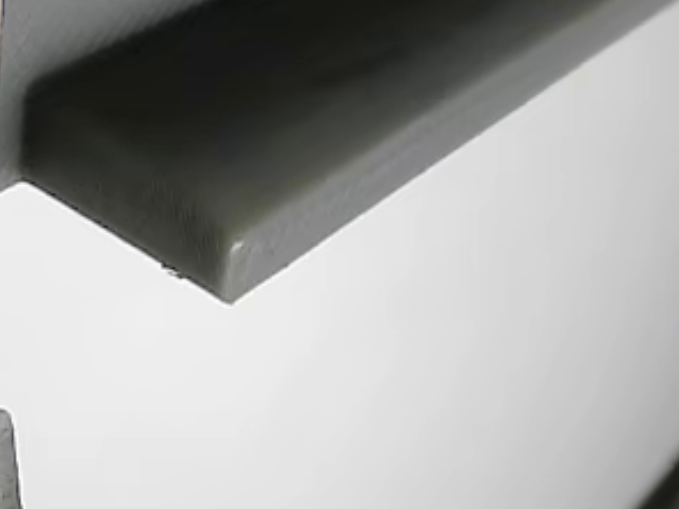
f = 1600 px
Which object lies further away from the lens, the spot at <252, 413> or the raised bar at pixel <371, 74>?
The spot at <252, 413>
How far off is the spot at <362, 123> from whoever took this picture? In cm, please.
13 centimeters
Find the real distance, not the image one, between the spot at <443, 132> and the raised bar at pixel <371, 74>. In cm, please.
1 centimeter
What margin of depth does the spot at <544, 261> have over the spot at <443, 132>? In cm, please.
29 centimeters
The spot at <180, 390> is how far from the camera? In cm, please.
27 centimeters
Could you estimate how far the spot at <542, 33> is from the camera? In cm, please.
15 centimeters
Along the viewing direction, how far away is the spot at <199, 28>? In cm, please.
13 centimeters
